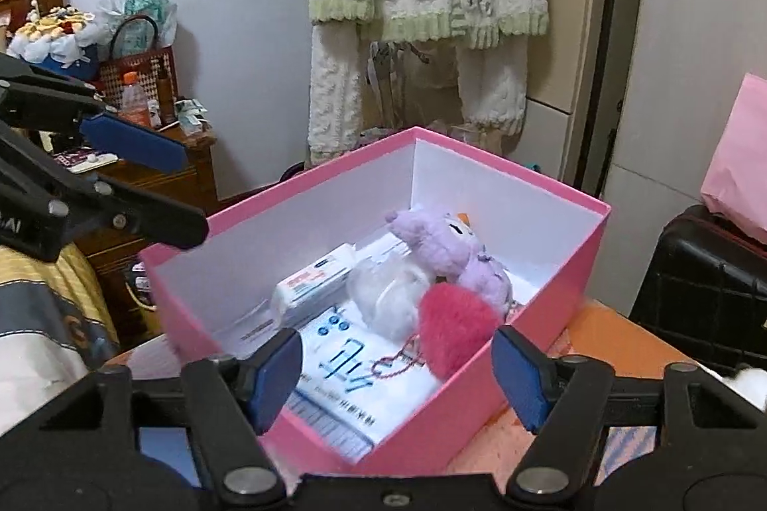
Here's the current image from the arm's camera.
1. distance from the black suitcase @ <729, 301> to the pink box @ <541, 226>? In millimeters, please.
560
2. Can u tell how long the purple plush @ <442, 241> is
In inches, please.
4.2
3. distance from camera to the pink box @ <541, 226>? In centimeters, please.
41.3
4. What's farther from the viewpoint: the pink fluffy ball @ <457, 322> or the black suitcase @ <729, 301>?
black suitcase
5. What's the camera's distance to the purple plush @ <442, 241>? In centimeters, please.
35.0
